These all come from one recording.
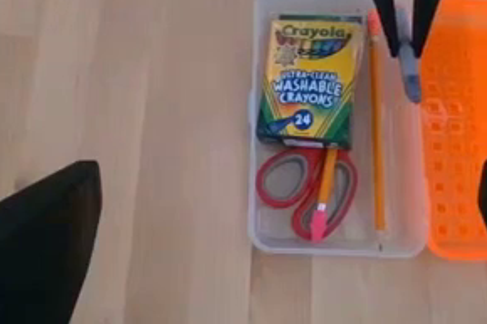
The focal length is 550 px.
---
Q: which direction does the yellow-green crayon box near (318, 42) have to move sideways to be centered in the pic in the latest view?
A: left
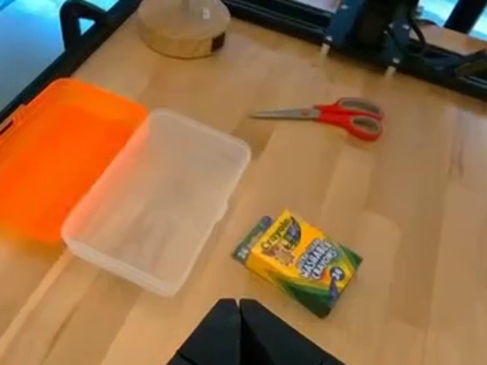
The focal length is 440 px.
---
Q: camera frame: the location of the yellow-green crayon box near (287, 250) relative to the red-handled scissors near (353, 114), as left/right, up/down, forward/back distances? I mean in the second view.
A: left by 0.128 metres; down by 0.191 metres; back by 0.166 metres
